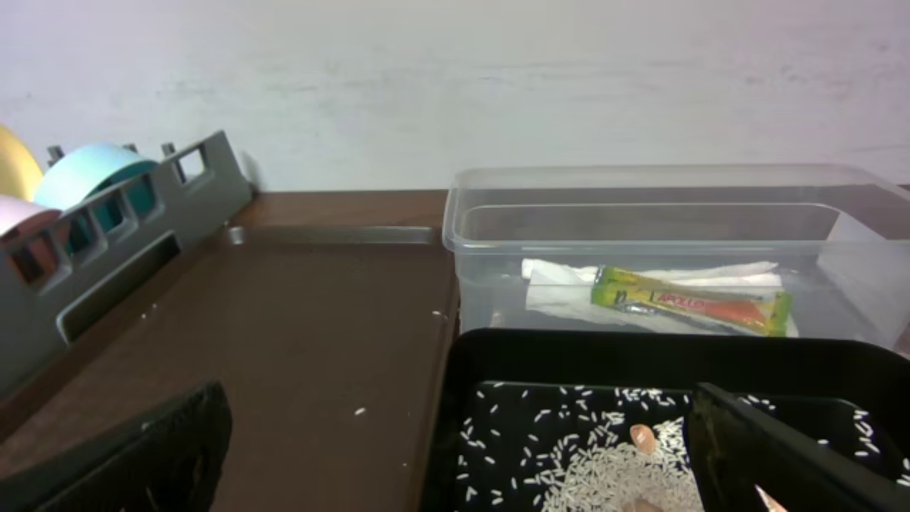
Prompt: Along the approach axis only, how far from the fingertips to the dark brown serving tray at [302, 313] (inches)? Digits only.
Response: 10.5

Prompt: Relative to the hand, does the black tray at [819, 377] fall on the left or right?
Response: right

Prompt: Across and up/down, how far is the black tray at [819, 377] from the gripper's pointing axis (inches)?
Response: 9.1 to the right; 4.7 down

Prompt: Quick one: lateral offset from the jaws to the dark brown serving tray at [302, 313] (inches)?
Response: 5.1 to the left

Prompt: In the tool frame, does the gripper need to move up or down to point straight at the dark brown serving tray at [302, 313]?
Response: down

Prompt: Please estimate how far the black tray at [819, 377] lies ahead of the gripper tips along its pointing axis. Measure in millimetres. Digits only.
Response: 159

